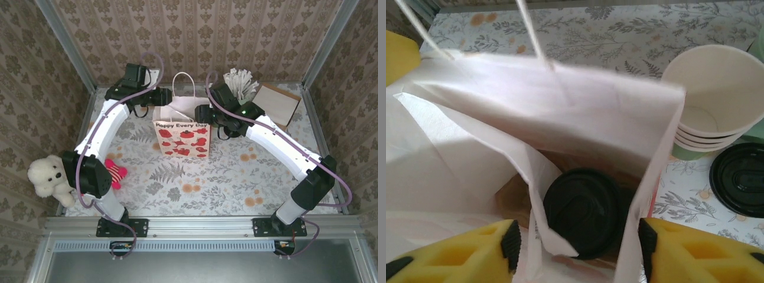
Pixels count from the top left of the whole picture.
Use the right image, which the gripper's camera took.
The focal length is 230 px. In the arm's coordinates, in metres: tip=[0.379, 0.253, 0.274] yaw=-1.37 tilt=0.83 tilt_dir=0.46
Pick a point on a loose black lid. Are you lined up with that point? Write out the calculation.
Loose black lid: at (739, 176)
Where the gripper would land if lowered vertically: (629, 226)
Gap right in the picture: about 0.145 m
Gap up in the picture: about 0.056 m
Picture right, in the arm's axes = (cos(yaw), sin(yaw)) = (cos(-1.37), sin(-1.37)) = (0.199, -0.980)
Picture up, in the arm's axes = (-sin(yaw), cos(yaw)) = (0.980, 0.199)
Move = gap right * picture right + gap up * picture up = 0.145 * (0.199, -0.980) + 0.056 * (0.980, 0.199) = (0.084, -0.131) m
Goal = tip + move = (0.379, 0.253) + (0.084, -0.131) = (0.463, 0.122) m
Length of the move = sqrt(0.084^2 + (-0.131)^2) = 0.156 m
Lined up (within 0.02 m)? 0.156 >= 0.02, so no
